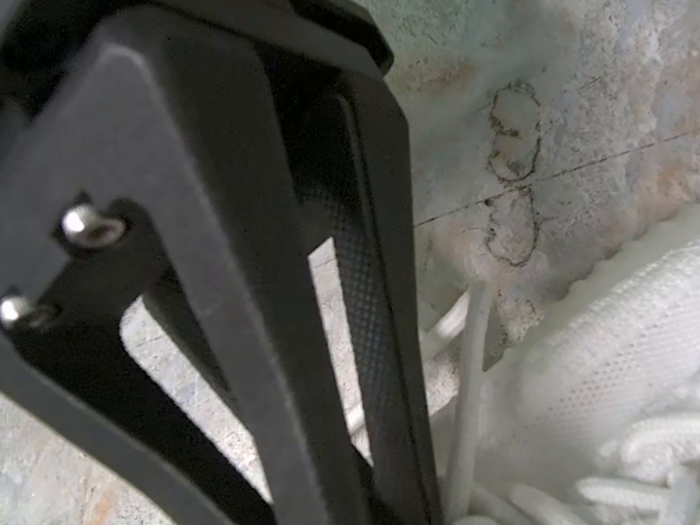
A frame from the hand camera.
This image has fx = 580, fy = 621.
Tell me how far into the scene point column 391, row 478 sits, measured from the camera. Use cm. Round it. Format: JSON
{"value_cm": 10}
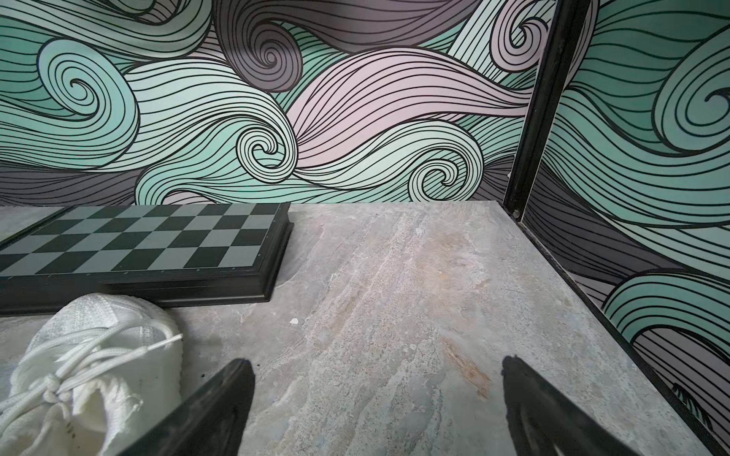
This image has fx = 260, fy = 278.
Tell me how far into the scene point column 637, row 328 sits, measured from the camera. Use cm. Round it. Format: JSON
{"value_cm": 27}
